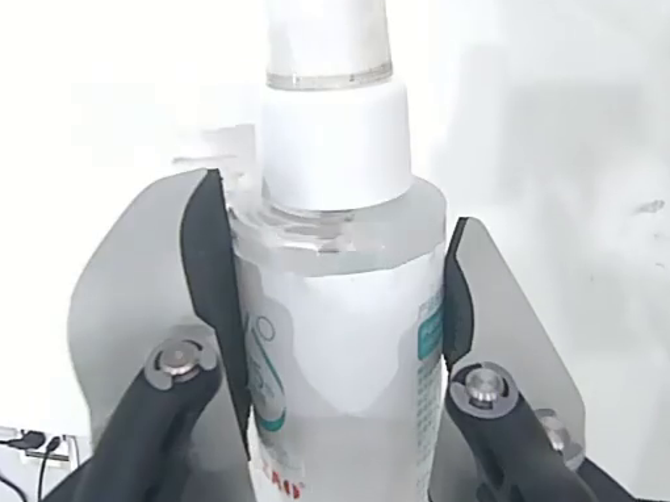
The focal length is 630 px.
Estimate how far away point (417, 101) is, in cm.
27.6
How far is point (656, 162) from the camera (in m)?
0.268
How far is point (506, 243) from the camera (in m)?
0.287
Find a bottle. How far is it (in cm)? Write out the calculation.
Pixel: (339, 237)
Edge pixels: (237, 260), (443, 260)
Size in the image = 443 − 237 = 206 px
Real size ≈ 3.7 cm
Distance from the camera = focal length × real size ÷ size in the image = 630 × 3.7 ÷ 206 = 11.3 cm
